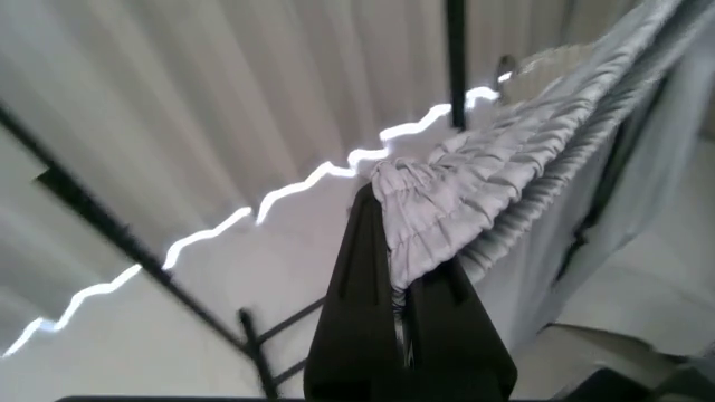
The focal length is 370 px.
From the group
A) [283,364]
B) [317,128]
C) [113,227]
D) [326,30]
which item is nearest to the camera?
[113,227]

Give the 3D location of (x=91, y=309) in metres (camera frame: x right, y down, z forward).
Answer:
(-0.979, 0.391, 1.318)

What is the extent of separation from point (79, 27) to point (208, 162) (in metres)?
0.521

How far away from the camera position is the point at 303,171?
1.525 meters

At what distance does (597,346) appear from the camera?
25.52 inches

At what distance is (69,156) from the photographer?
1076 mm

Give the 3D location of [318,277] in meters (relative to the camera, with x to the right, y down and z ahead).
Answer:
(-0.128, 0.248, 1.218)

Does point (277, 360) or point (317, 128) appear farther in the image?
point (317, 128)

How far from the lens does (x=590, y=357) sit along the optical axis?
0.636 m

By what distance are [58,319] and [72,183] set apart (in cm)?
110.5

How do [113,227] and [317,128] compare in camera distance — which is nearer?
[113,227]

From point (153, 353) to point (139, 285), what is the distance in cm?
31.7

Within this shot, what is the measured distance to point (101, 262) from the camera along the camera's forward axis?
1.323 metres

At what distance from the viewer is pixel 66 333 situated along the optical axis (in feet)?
4.173

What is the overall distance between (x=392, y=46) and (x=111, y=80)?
953mm

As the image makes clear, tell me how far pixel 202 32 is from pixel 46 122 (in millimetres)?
505

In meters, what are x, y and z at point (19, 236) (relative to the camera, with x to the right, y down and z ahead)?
(-1.078, 0.103, 1.142)

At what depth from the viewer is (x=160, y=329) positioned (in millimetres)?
1207

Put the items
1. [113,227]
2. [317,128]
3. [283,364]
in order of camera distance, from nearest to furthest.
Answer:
[113,227], [283,364], [317,128]

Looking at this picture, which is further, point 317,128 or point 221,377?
point 317,128

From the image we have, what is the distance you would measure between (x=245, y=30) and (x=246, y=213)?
0.678 m

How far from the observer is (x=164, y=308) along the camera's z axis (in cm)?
126.0

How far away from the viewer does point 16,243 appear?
3.776 ft
